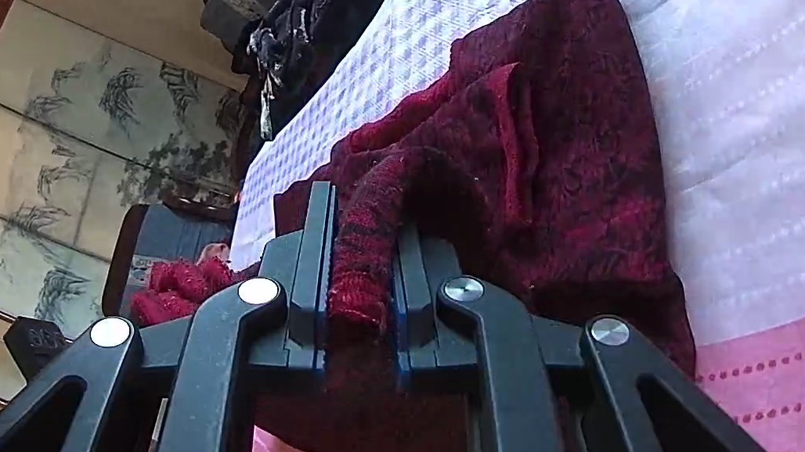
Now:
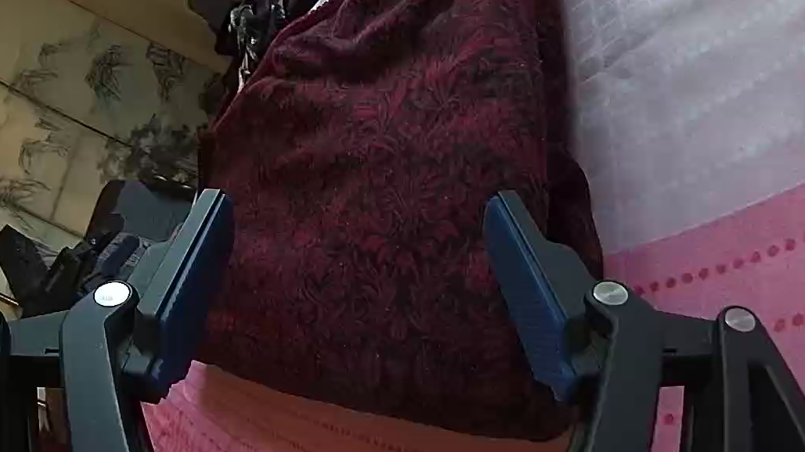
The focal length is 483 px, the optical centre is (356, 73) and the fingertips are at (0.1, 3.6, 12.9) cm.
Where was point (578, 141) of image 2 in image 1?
[674, 247]
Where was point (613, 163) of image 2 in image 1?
[704, 270]
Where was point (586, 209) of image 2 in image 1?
[682, 309]
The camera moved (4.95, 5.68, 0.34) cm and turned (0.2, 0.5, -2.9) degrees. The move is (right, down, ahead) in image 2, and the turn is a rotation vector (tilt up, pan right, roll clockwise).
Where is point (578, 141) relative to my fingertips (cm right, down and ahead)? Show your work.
Same point in image 1: (674, 247)
Lens distortion: too large to triangulate
Estimated depth ≈ 16.1 cm
Right of the camera ≈ 8.0 cm
Down from the camera ≈ 2.5 cm
From the fingertips = (right, down, depth) - fingertips = (8.0, 2.5, 16.1) - (0.1, 3.6, 12.9) = (7.9, -1.1, 3.2) cm
Would closing now pinch that exact spot? no
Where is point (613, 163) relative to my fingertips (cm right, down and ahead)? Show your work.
Same point in image 1: (704, 270)
Lens distortion: too large to triangulate
Estimated depth ≈ 14.0 cm
Right of the camera ≈ 8.4 cm
Down from the camera ≈ 2.9 cm
From the fingertips = (right, down, depth) - fingertips = (8.4, 2.9, 14.0) - (0.1, 3.6, 12.9) = (8.3, -0.7, 1.1) cm
Would closing now pinch that exact spot? no
